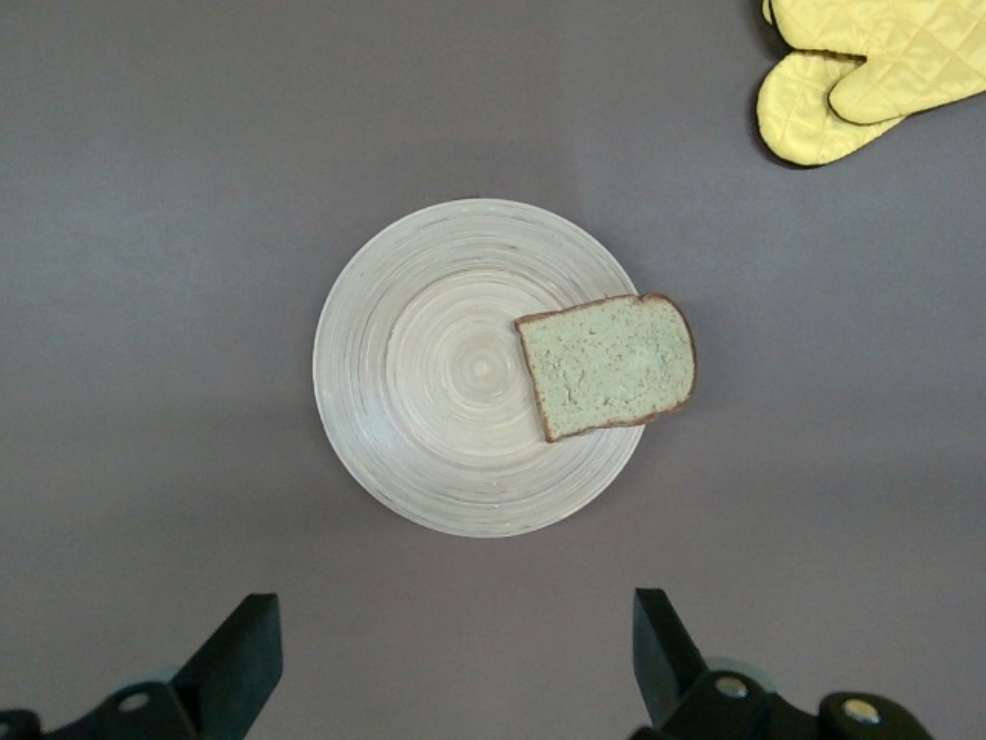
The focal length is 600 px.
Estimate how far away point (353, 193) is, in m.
0.547
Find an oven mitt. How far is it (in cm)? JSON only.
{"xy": [922, 47], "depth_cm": 49.6}
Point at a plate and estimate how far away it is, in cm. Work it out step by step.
Position in the image: (422, 381)
Edge pixels: (468, 201), (483, 535)
Size in pixels = √((483 - 468)² + (535 - 201)²) = 334 px
Real size ≈ 29.9 cm
Depth = focal length × real size / size in pixels = 600 × 29.9 / 334 = 53.7 cm
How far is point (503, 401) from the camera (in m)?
0.559
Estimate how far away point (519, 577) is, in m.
0.589
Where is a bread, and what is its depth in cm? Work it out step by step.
Position in the image: (610, 361)
Edge pixels: (533, 380), (694, 346)
Size in pixels = √((694 - 533)² + (380 - 346)²) = 165 px
Real size ≈ 13.8 cm
Depth = focal length × real size / size in pixels = 600 × 13.8 / 165 = 50.2 cm
